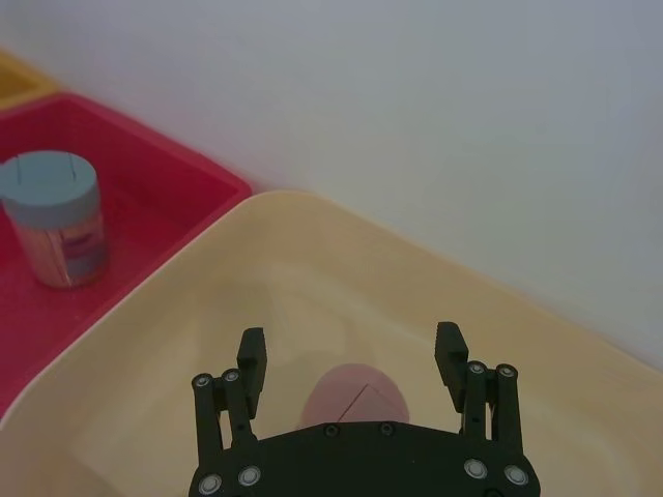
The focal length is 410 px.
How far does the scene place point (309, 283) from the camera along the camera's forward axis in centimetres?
32.8

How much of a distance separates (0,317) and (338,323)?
0.22 m

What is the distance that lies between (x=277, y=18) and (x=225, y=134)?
0.10 meters

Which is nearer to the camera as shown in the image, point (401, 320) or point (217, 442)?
point (217, 442)

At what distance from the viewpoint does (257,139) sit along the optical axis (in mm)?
296

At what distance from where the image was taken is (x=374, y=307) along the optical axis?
0.33m

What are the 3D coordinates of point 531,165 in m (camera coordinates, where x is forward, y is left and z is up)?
(0.231, -0.113, 0.048)

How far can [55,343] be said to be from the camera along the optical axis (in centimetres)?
24.6

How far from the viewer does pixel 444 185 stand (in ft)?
0.86

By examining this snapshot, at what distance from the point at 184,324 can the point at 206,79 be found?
0.17 metres

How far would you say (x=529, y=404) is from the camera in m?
0.30

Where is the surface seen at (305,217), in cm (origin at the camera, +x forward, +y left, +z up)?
(30.4, 2.1, 2.3)

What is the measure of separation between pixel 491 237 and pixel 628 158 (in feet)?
0.28

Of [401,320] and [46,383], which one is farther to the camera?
[401,320]

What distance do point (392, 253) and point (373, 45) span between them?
0.450ft

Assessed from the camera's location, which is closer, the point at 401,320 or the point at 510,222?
the point at 510,222

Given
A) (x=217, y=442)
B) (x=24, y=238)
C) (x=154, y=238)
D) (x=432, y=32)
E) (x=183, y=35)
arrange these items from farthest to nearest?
(x=154, y=238) > (x=183, y=35) > (x=24, y=238) > (x=432, y=32) > (x=217, y=442)

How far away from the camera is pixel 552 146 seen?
221 millimetres

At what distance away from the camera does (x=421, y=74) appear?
0.23 meters

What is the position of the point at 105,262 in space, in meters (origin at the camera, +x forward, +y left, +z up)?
(0.280, 0.158, -0.010)

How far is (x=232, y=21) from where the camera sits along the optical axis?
0.824 ft

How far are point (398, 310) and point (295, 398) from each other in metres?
0.10

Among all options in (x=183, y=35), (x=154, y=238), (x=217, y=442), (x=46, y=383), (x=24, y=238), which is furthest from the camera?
(x=154, y=238)
